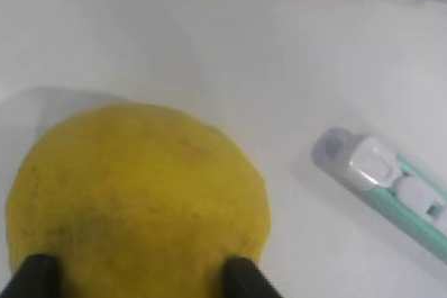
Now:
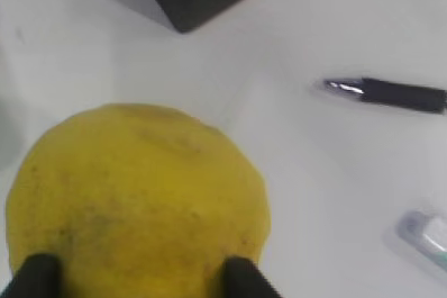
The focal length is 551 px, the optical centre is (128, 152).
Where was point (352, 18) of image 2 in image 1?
out of view
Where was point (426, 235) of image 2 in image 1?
[352, 163]
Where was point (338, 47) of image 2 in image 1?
out of view
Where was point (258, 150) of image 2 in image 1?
[126, 40]
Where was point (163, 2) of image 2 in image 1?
out of view
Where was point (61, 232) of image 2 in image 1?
moved
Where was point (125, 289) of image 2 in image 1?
moved
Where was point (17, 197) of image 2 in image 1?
moved
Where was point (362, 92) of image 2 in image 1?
out of view
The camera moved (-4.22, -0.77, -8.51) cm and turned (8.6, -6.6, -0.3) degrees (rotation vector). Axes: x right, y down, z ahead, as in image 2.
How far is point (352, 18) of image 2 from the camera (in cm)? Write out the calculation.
Match in image 1: out of view, so can't triangulate
Depth: about 26.8 cm
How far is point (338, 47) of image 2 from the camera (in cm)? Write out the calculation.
Match in image 1: out of view, so can't triangulate
Depth: about 26.7 cm
